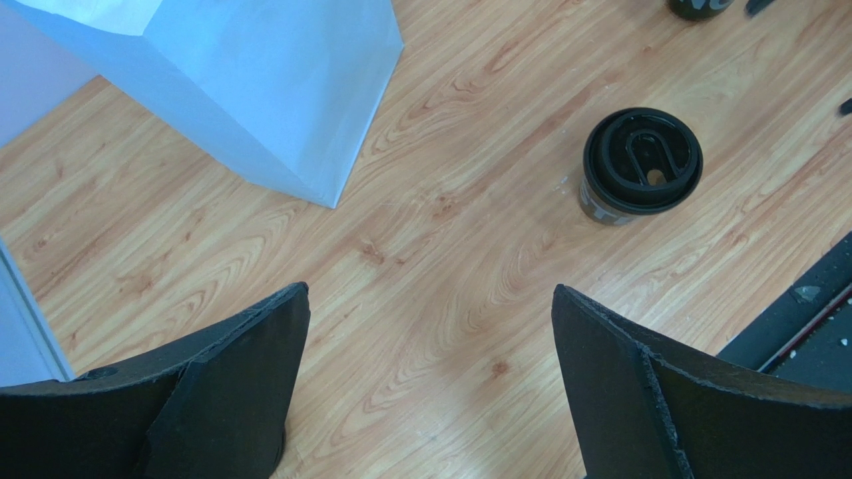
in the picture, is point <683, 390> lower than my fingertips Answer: yes
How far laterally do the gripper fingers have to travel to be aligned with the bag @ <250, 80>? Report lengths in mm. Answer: left by 118 millimeters
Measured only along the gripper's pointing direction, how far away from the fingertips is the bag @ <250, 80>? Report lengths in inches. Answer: 7 inches
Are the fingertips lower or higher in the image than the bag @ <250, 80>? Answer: lower
